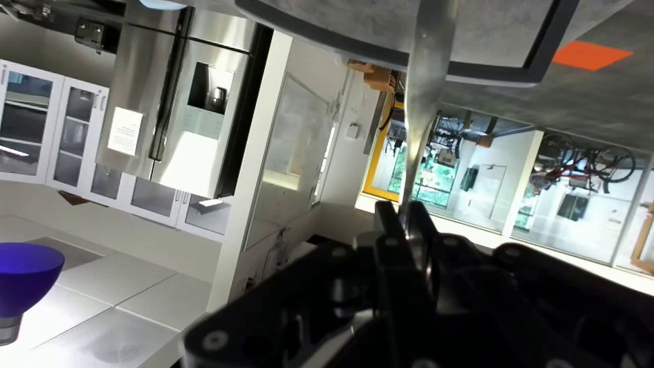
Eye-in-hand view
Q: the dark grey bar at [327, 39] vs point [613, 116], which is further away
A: Point [613, 116]
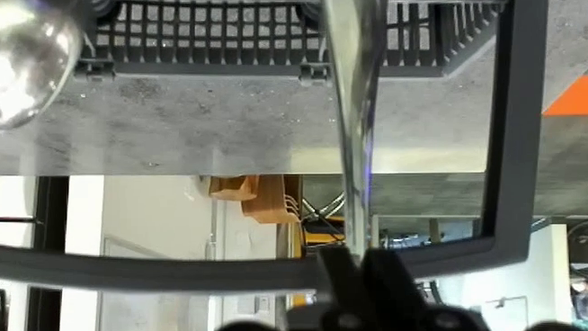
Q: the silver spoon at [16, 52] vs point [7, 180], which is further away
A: Point [7, 180]
